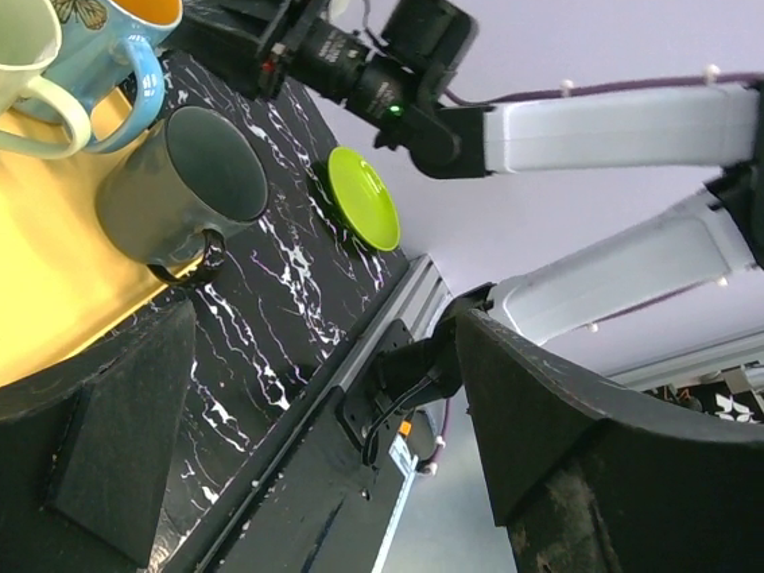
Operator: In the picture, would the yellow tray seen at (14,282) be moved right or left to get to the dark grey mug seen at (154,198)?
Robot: right
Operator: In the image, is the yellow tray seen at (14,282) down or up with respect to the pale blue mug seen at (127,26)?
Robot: down
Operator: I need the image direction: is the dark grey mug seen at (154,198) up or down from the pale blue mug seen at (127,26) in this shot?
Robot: down
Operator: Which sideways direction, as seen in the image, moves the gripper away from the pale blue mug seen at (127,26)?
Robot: right
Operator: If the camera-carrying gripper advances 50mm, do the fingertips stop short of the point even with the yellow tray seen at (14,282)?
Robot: Yes
